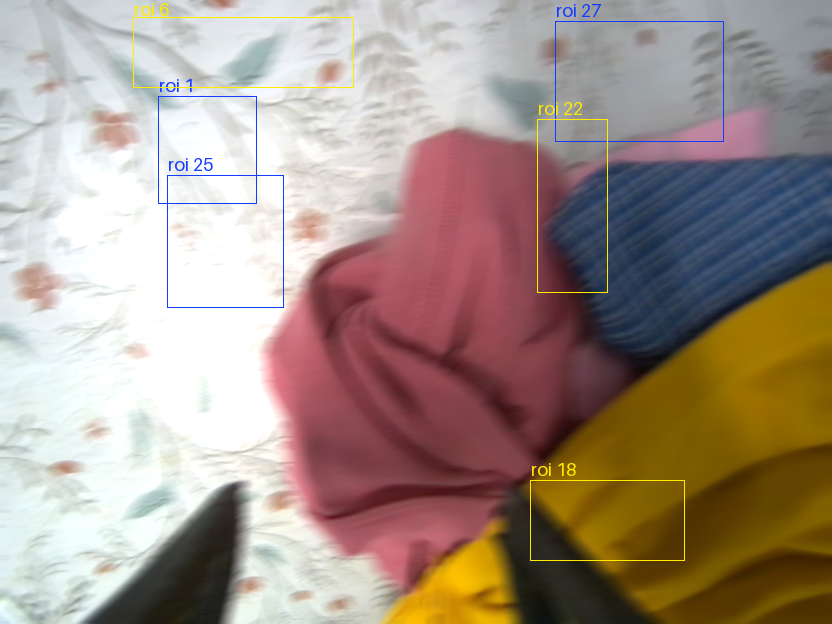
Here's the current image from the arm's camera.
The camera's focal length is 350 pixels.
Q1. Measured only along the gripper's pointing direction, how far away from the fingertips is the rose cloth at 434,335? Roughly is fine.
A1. 4 centimetres

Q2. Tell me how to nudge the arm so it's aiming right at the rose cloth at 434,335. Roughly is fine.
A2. right 2 centimetres, up 2 centimetres

